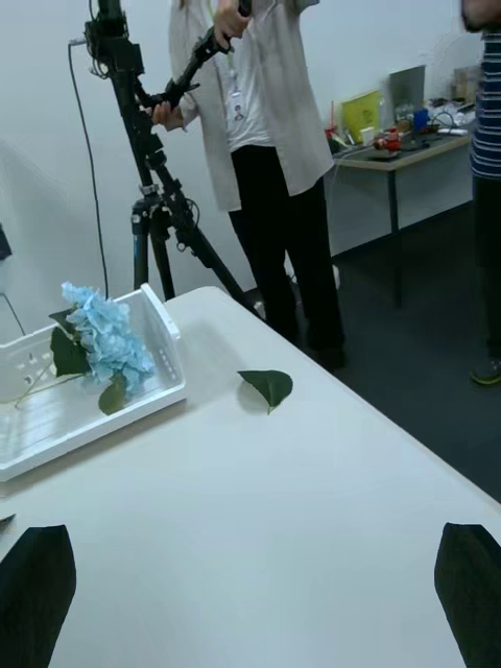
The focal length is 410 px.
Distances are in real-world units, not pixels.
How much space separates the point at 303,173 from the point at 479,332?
1046 millimetres

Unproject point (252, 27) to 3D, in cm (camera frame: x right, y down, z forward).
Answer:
(2.0, -90.9, 119.7)

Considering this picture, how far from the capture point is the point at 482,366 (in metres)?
1.559

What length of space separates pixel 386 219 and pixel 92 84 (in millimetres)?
1917

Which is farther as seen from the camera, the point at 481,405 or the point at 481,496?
the point at 481,405

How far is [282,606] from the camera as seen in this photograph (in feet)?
1.224

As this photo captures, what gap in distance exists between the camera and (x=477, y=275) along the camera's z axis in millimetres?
2140

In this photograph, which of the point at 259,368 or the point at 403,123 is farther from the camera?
the point at 403,123

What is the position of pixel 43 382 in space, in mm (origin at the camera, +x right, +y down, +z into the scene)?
(-392, 92, 793)

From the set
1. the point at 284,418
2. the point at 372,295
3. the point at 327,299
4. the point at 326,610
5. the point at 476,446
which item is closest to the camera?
the point at 326,610

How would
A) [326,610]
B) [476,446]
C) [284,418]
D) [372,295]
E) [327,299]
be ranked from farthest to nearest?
1. [372,295]
2. [327,299]
3. [476,446]
4. [284,418]
5. [326,610]

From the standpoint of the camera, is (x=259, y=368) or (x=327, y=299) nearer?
(x=259, y=368)

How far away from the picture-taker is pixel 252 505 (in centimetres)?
47.2

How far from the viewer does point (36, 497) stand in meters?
0.568

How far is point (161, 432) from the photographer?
620mm

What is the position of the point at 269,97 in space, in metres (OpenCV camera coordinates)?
(0.076, -0.738, 1.262)

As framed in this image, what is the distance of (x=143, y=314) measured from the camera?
826 mm

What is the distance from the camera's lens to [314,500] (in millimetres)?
459

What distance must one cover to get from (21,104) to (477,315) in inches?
90.03

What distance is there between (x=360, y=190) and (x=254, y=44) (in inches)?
61.30

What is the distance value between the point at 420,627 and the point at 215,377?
0.455m

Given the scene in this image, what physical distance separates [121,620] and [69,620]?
0.192 feet

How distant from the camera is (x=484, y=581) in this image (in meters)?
0.080
